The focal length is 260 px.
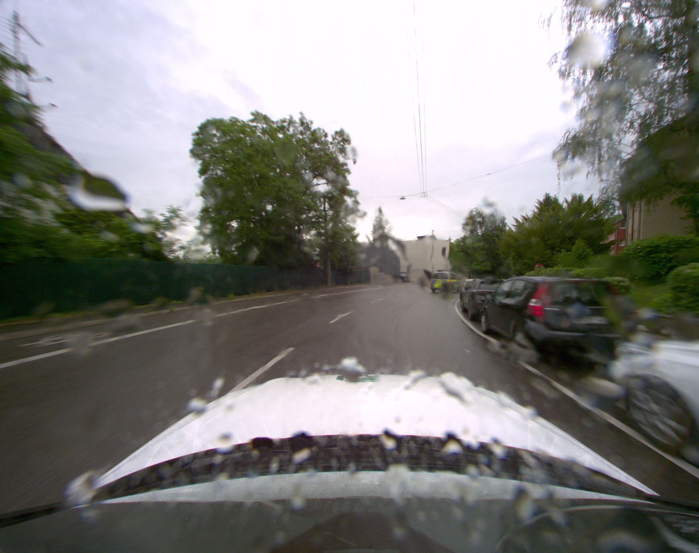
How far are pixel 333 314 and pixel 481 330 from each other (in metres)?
5.15

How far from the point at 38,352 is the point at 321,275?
2006 centimetres

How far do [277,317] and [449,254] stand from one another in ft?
162

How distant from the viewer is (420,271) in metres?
47.5

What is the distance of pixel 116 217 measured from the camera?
11088mm

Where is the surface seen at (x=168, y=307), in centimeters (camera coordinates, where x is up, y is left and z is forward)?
(-120, 690, 972)

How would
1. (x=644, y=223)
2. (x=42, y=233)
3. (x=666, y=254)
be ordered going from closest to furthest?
(x=42, y=233) < (x=666, y=254) < (x=644, y=223)

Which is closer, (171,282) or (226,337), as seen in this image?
(226,337)

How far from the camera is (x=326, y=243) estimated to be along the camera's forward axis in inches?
878

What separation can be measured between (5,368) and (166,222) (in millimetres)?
8780

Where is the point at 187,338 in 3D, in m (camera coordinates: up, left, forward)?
(-1.43, 3.80, 5.97)

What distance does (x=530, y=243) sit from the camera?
875 inches

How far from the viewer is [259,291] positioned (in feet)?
57.6

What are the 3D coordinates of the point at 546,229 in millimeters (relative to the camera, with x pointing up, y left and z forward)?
(3834, -16337, 22250)

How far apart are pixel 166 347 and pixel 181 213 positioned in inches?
347

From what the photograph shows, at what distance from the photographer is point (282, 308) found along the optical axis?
11.3m

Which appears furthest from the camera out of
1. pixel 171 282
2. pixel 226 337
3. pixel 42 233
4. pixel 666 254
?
pixel 171 282

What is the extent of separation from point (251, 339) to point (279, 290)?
1402cm

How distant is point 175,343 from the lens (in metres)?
5.63

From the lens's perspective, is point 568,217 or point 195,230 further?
point 568,217

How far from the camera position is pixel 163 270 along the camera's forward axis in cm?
1121

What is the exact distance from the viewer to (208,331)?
681 centimetres
